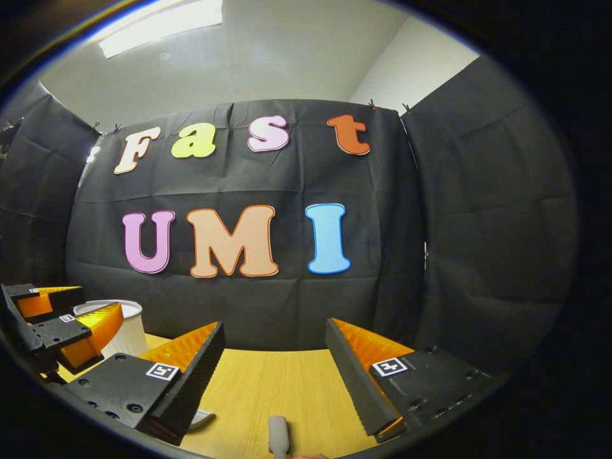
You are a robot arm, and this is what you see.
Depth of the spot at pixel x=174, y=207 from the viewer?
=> Roughly 54.5 centimetres from the viewpoint.
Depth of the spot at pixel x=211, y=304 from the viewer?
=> Roughly 52.8 centimetres from the viewpoint.
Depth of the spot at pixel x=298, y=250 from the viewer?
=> Roughly 58.4 centimetres from the viewpoint.
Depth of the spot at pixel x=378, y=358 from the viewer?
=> Roughly 8.0 centimetres from the viewpoint.
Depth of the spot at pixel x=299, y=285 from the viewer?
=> Roughly 57.3 centimetres from the viewpoint.
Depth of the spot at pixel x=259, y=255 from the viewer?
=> Roughly 56.5 centimetres from the viewpoint.
